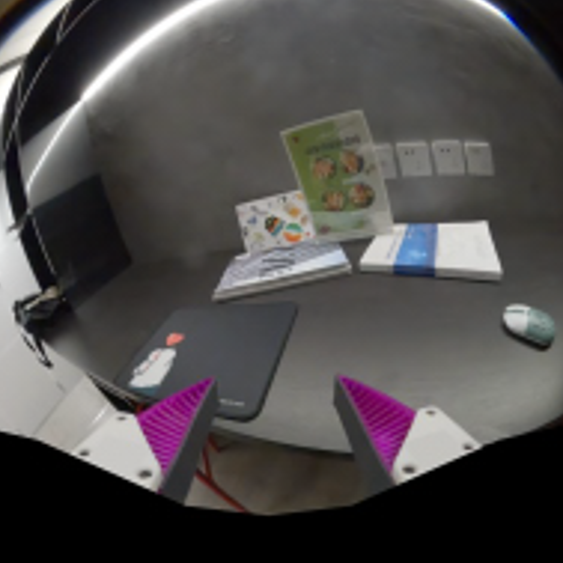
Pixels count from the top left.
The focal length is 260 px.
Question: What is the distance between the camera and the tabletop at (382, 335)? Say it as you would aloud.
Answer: Thirty-five centimetres.

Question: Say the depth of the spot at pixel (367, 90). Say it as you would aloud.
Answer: Fifty centimetres.

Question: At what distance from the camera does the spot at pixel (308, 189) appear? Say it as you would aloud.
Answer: Sixty-three centimetres.

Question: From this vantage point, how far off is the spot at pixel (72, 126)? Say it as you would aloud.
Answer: Seventy-two centimetres.

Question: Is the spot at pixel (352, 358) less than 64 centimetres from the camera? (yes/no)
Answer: Yes.

